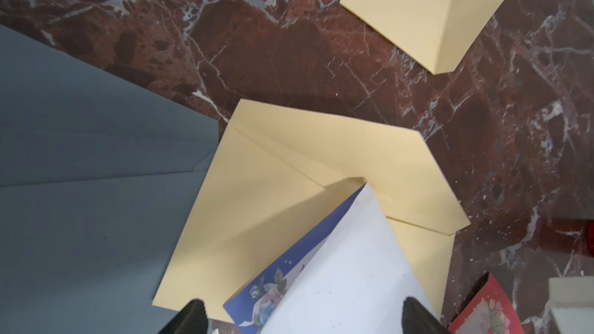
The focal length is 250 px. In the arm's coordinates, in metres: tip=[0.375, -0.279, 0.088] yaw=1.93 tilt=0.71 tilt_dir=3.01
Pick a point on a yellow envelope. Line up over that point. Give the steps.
Yellow envelope: at (335, 152)
Going straight down, the gripper lands at: (264, 272)
Gap right in the image ≈ 0.050 m
Gap up in the image ≈ 0.076 m
Image right, in the arm's axes = (cos(yaw), sin(yaw)) = (cos(1.93), sin(1.93)) = (-0.352, 0.936)
Image up, in the arm's axes = (-sin(yaw), cos(yaw)) = (-0.936, -0.352)
Move = gap right * image right + gap up * image up = 0.050 * (-0.352, 0.936) + 0.076 * (-0.936, -0.352) = (-0.089, 0.020) m
Target = tip + move = (0.375, -0.279) + (-0.089, 0.020) = (0.286, -0.259) m
Distance to move = sqrt((-0.089)^2 + 0.020^2) = 0.091 m
Lined up before moving (within 0.02 m)? 0.091 >= 0.02, so no
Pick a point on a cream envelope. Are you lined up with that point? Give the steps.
Cream envelope: at (259, 189)
Going straight down, the gripper lands at: (264, 272)
Gap right in the image ≈ -0.004 m
Gap up in the image ≈ 0.050 m
Image right, in the arm's axes = (cos(yaw), sin(yaw)) = (cos(1.93), sin(1.93)) = (-0.352, 0.936)
Image up, in the arm's axes = (-sin(yaw), cos(yaw)) = (-0.936, -0.352)
Move = gap right * image right + gap up * image up = -0.004 * (-0.352, 0.936) + 0.050 * (-0.936, -0.352) = (-0.045, -0.021) m
Target = tip + move = (0.375, -0.279) + (-0.045, -0.021) = (0.330, -0.300) m
Distance to move = sqrt((-0.045)^2 + (-0.021)^2) = 0.050 m
Lined up (within 0.02 m)? 0.050 >= 0.02, so no
